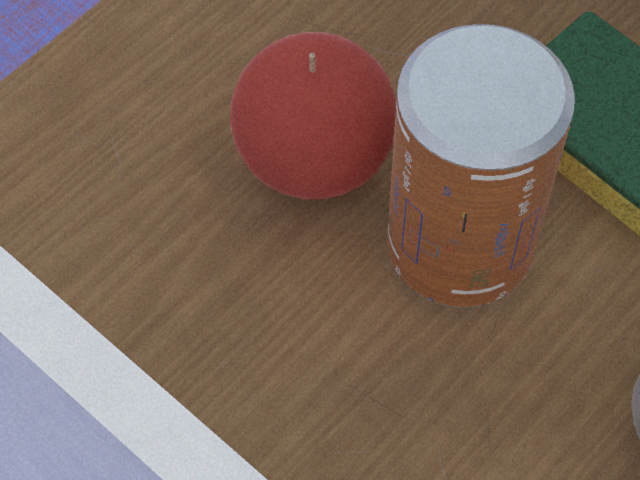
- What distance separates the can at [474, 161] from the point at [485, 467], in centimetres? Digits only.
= 14.1
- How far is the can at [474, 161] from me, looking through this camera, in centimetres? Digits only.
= 46.7
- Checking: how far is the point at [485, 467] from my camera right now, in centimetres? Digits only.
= 53.5
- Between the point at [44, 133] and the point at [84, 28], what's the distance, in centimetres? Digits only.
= 6.5
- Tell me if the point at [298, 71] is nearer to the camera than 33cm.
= No
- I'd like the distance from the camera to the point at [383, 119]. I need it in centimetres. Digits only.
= 55.8
